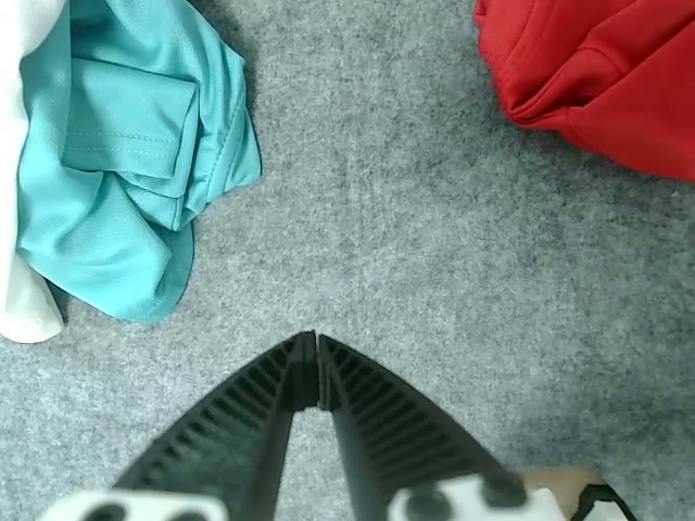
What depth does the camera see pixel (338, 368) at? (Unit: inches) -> 4.6 in
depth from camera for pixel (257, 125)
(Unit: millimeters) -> 239 mm
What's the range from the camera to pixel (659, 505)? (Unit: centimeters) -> 24.2 cm
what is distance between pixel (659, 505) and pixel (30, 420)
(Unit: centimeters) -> 34.2 cm
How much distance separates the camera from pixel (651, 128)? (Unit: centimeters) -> 18.9 cm
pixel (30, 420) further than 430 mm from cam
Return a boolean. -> False
